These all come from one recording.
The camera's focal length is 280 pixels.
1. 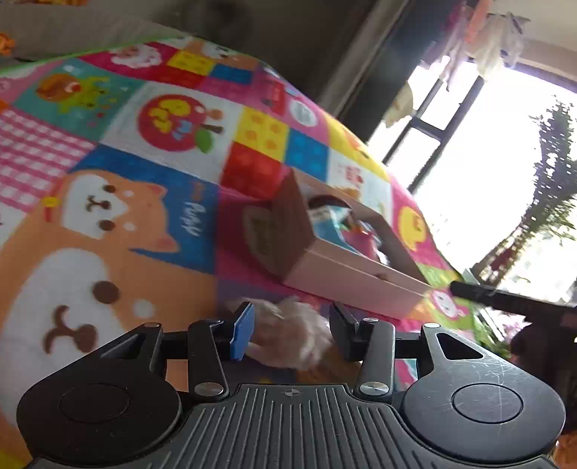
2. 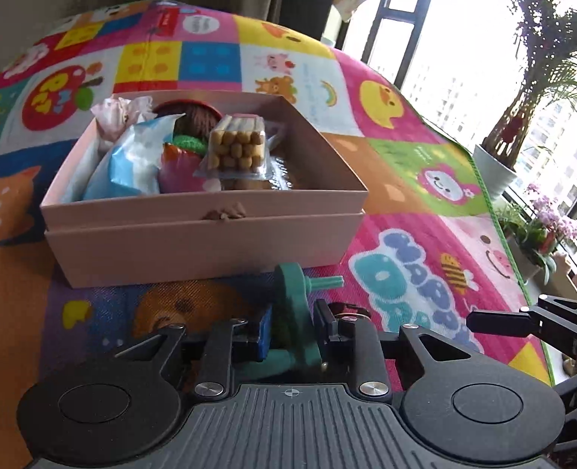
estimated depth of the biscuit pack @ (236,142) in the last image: 14.8 cm
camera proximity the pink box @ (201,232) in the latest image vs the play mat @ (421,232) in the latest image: the pink box
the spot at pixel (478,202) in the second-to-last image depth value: 210.9 cm
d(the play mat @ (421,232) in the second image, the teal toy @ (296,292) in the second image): 19.6 cm
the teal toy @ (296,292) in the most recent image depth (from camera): 13.9 cm
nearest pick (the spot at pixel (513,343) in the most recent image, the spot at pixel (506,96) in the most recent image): the spot at pixel (513,343) in the most recent image
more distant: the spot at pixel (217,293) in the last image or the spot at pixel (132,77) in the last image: the spot at pixel (132,77) in the last image
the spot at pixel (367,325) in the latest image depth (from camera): 9.6 cm
